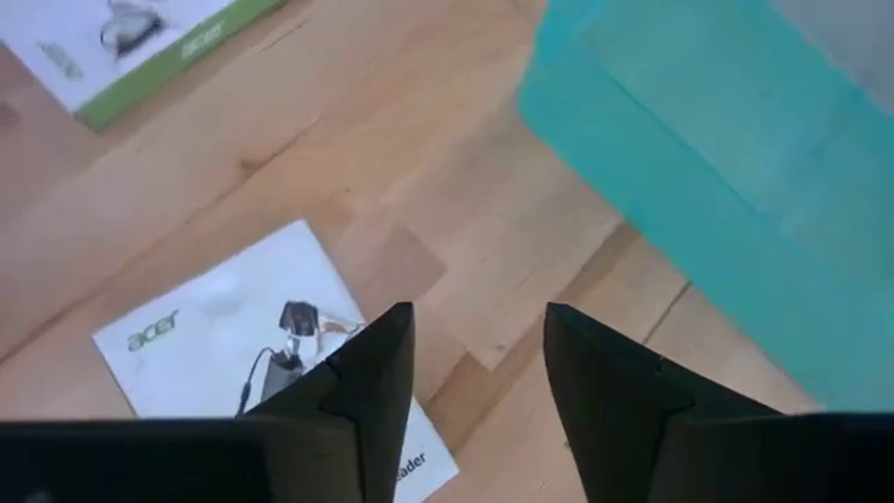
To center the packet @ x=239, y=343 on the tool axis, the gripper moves 9 centimetres left and 4 centimetres down.
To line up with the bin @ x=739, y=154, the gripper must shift right.
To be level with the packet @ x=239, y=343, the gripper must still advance 5 centimetres.
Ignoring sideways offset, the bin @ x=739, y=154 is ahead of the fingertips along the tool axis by 15 centimetres.
